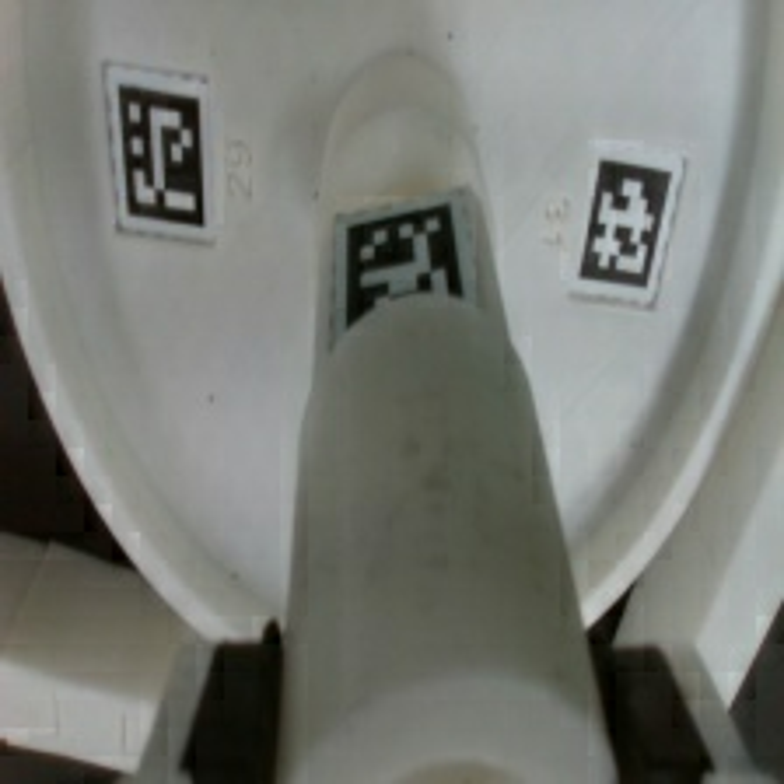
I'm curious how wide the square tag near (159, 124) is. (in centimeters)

2.5

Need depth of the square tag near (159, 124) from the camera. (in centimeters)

14.0

